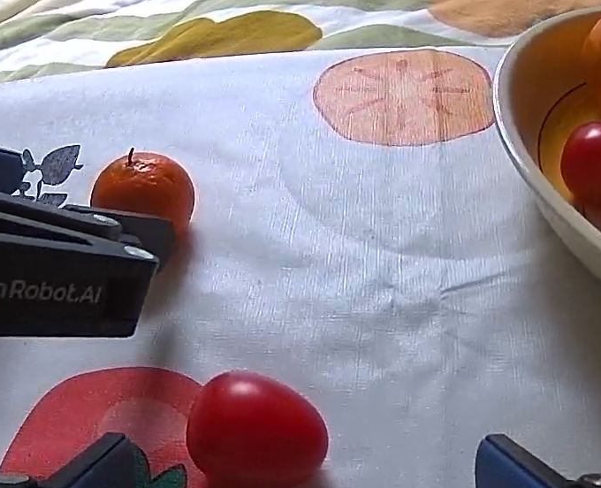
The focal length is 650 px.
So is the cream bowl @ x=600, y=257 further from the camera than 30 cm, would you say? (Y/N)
N.
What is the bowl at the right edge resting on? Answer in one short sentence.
The bowl is resting on a white cloth with printed pictures.
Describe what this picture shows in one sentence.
Black robot gripper parts reach over a white printed cloth that holds a small orange fruit, a shiny red tomato-like item and a bowl with more round items in it.
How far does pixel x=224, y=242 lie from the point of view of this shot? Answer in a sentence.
Pixel x=224, y=242 has a depth from the camera of 23.3 cm.
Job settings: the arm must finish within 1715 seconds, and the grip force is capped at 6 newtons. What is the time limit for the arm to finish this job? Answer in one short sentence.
The arm must finish within 1715 seconds.
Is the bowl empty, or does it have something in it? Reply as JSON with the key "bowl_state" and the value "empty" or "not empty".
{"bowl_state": "not empty"}
